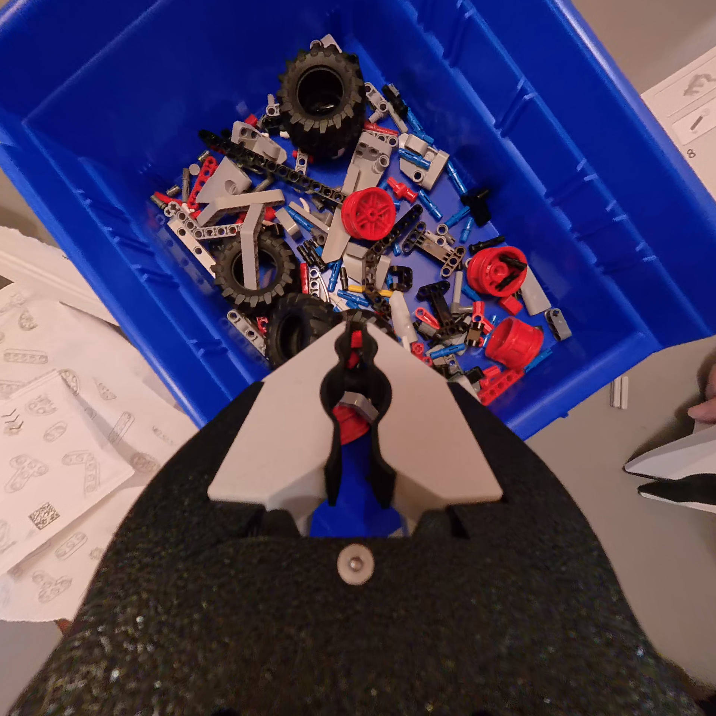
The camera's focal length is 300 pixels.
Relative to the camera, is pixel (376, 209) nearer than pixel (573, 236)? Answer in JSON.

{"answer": false}

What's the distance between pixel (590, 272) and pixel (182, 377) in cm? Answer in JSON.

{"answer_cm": 21.9}

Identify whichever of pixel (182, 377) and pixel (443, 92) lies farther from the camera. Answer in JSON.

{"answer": "pixel (443, 92)"}

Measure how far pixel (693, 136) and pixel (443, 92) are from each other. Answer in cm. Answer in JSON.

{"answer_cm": 18.0}

